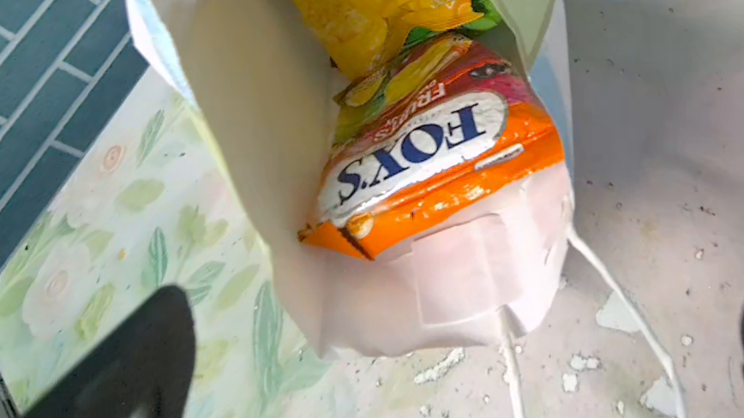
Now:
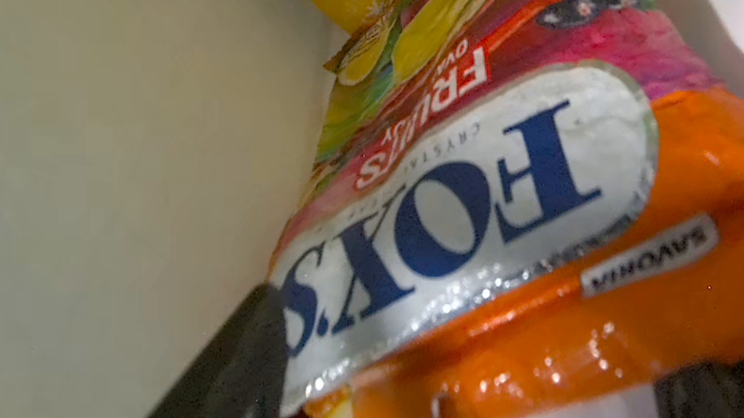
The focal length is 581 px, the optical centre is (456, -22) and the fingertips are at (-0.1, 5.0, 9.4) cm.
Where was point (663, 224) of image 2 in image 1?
[505, 146]
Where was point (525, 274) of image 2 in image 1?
[453, 162]
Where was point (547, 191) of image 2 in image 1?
[466, 132]
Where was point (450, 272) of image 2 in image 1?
[424, 161]
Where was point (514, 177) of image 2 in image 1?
[454, 128]
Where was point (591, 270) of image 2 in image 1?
[479, 162]
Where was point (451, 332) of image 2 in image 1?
[420, 189]
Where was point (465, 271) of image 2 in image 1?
[430, 161]
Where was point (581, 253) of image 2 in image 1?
[475, 155]
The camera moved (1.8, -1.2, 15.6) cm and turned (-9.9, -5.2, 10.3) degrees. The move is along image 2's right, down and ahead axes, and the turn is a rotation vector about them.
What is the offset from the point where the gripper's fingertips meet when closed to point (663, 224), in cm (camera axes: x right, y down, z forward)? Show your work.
In image 1: (505, 146)
Lens distortion: small
Corrected for the turn = (505, 146) rotated by (9.9, 5.2, -10.3) degrees = (576, 28)
Disparity in y = 28 − 224 = -196 px
Pixels from centre = 28 − (-22) = 50 px
Depth = (focal length × move down − pixels from centre × move ahead) / disparity = (581 × (-1.2) − 50 × 15.6) / (-196) = (-697.2 − 780) / (-196) = -1477.2 / (-196) = 7.5 cm
Right of the camera ≈ 2.7 cm
Down from the camera ≈ 3.0 cm
From the fingertips = (right, down, depth) − fingertips = (2.7, 3.0, 7.5) − (-0.1, 5.0, 9.4) = (2.8, -2.0, -1.9) cm
Would the fingertips close on that exact spot? no
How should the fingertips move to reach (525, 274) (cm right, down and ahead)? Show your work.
In image 1: (453, 162)
Lens distortion: small
Corrected for the turn = (453, 162) rotated by (9.9, 5.2, -10.3) degrees = (528, 50)
Disparity in y = 50 − 274 = -224 px
Pixels from centre = 50 − (-22) = 72 px
Depth = (focal length × move down − pixels from centre × move ahead) / disparity = (581 × (-1.2) − 72 × 15.6) / (-224) = (-697.2 − 1123.2) / (-224) = -1820.4 / (-224) = 8.1 cm
Right of the camera ≈ 0.9 cm
Down from the camera ≈ 3.9 cm
From the fingertips = (right, down, depth) − fingertips = (0.9, 3.9, 8.1) − (-0.1, 5.0, 9.4) = (1.0, -1.1, -1.3) cm
Would the fingertips close on that exact spot? maybe
